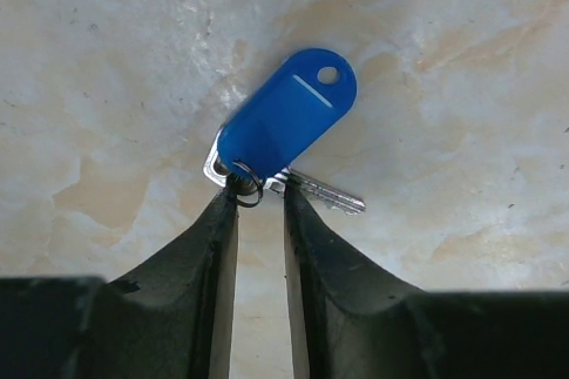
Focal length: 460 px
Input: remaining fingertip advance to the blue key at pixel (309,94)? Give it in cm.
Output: 0.9 cm.
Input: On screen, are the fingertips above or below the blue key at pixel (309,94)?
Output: Below.
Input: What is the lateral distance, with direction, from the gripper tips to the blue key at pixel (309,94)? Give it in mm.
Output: Right: 12 mm.
